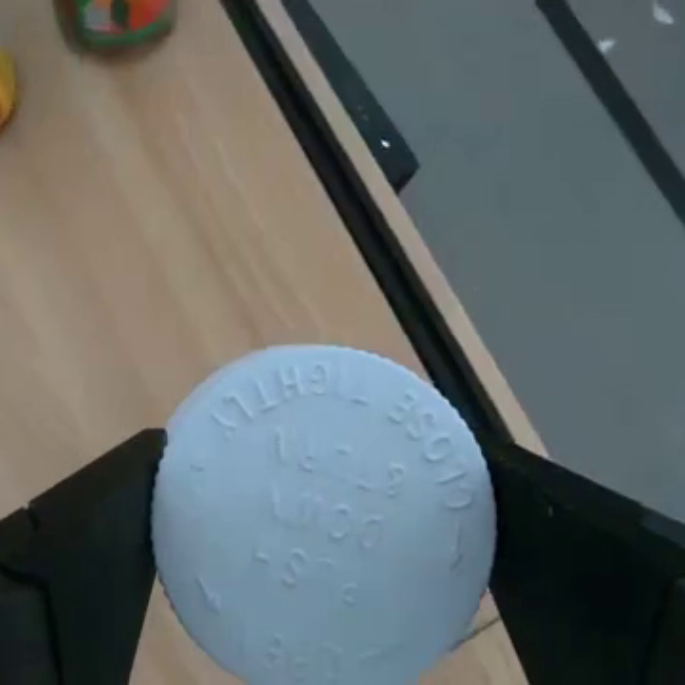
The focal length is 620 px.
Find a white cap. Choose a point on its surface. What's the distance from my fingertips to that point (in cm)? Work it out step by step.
Where the fingertips would meet: pixel (323, 452), depth ≈ 10.9 cm
White cap: pixel (324, 501), depth ≈ 8.4 cm
Ahead = object depth - fingertip depth = 8.4 - 10.9 = -2.5 cm
Right of the fingertips ≈ -0.2 cm
Down from the fingertips ≈ 0.3 cm
Straight-line distance = sqrt(ahead^2 + right^2 + down^2) = sqrt((-2.5)^2 + (-0.2)^2 + 0.3^2) = 2.5 cm
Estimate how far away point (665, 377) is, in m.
1.185
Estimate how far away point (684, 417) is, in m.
1.172
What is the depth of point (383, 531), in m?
0.084
